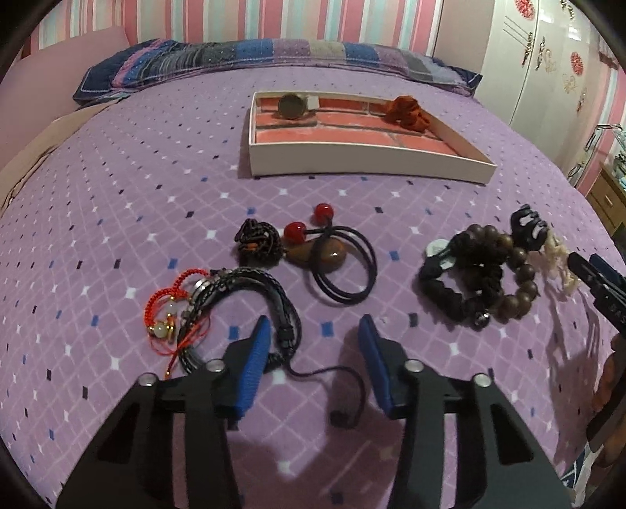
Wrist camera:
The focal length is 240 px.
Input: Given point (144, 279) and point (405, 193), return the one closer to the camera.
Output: point (144, 279)
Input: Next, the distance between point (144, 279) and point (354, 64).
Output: 116.9 centimetres
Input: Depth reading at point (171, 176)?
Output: 21.9 centimetres
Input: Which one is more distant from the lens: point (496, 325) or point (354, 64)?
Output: point (354, 64)
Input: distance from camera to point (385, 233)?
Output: 18.3 centimetres
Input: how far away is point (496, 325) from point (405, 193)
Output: 15.0 centimetres
